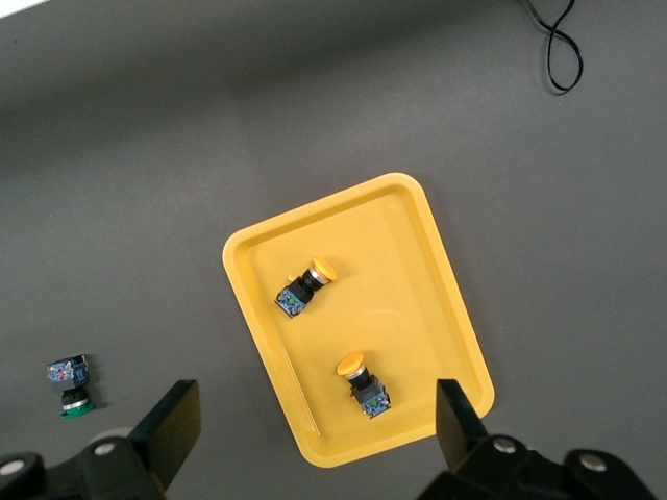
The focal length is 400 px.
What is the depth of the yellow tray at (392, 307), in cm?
51.5
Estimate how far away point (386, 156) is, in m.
0.516
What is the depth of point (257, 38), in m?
0.511
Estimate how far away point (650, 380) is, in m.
0.526
